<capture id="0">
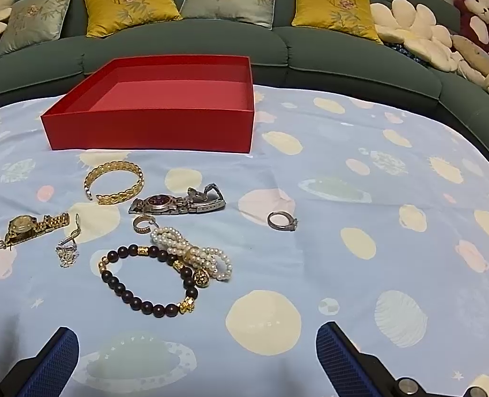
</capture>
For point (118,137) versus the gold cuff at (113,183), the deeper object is point (118,137).
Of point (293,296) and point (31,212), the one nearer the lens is point (293,296).
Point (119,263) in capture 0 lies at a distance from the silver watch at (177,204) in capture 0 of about 0.072 metres.
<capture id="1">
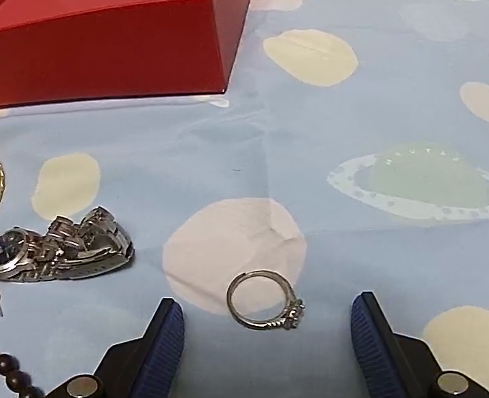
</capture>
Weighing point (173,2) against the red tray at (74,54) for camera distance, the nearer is point (173,2).
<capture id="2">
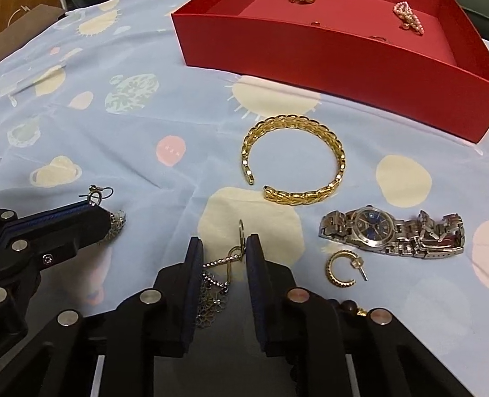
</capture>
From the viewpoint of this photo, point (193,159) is 0.157 metres away.
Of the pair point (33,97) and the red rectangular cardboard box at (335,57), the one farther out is point (33,97).
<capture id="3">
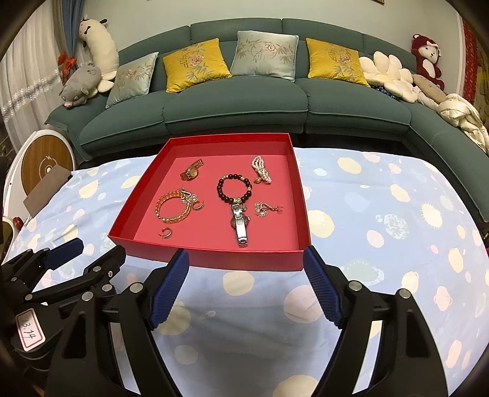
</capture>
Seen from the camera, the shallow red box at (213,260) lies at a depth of 0.195 metres.
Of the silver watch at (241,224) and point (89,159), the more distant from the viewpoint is point (89,159).
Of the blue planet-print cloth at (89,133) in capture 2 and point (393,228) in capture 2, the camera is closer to point (393,228) in capture 2.
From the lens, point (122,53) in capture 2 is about 0.234 metres away.
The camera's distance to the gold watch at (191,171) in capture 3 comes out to 0.328 metres.
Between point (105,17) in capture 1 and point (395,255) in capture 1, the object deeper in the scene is point (105,17) in capture 1.
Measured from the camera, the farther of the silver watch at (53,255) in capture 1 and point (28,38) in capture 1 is point (28,38) in capture 1.
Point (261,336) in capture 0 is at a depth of 0.162 metres.
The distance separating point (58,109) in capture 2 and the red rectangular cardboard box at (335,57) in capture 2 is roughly 0.238 metres.
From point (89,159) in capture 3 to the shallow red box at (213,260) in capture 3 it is 1.404 metres.
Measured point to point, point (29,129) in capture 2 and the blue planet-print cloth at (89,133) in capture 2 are 0.084 metres apart.
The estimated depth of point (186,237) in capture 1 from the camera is 0.145 metres.
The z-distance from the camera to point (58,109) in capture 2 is 0.204 metres.
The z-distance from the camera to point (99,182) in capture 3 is 0.353 metres.
